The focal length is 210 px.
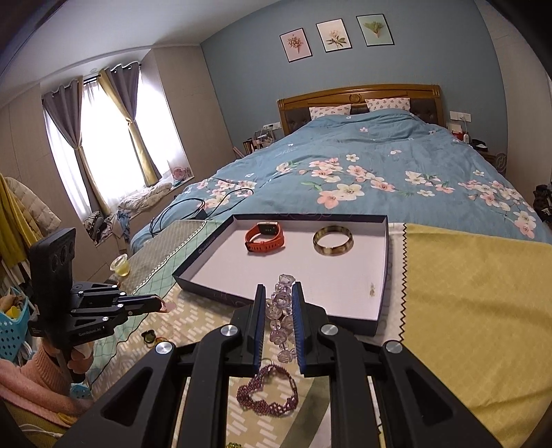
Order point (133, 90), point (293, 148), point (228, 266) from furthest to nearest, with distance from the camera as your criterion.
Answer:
point (133, 90) > point (293, 148) > point (228, 266)

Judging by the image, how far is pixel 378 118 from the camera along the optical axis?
144.3 cm

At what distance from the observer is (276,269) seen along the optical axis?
30.6cm

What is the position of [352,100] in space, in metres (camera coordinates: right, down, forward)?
(0.754, -1.396, 1.702)

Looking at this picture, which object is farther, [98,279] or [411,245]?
[98,279]

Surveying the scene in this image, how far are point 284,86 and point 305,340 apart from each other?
2.65m

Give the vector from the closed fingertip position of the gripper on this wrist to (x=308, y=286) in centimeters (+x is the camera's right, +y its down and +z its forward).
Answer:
(3.9, 2.4, 13.6)

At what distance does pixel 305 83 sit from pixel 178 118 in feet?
5.07

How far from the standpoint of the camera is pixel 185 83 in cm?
199.4

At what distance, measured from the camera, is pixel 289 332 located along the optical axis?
0.413 feet

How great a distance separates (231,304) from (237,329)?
0.20 m

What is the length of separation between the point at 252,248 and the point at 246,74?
2747 millimetres

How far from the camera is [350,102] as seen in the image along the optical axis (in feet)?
5.65

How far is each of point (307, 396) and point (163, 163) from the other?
2.94 m

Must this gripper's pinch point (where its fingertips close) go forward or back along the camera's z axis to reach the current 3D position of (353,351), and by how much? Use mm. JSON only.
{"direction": "back", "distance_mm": 64}

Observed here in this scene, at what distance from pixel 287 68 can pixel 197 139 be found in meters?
1.42

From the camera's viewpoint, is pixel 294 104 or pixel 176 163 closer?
pixel 294 104

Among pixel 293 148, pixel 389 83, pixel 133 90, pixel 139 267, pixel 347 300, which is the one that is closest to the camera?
pixel 347 300

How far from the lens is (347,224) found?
0.33 m

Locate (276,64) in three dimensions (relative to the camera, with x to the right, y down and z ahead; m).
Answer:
(-0.003, -2.029, 1.857)

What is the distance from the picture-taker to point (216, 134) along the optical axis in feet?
8.56

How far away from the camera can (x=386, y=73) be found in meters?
1.40

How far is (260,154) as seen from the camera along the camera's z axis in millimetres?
1457

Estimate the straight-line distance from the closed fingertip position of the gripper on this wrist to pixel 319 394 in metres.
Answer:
0.11

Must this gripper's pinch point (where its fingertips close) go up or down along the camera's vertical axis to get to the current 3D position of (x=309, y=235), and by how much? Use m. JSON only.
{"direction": "up", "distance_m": 0.042}

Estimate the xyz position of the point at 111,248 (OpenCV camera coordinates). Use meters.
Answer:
(-1.628, 0.100, 1.614)

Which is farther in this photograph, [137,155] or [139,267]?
[137,155]
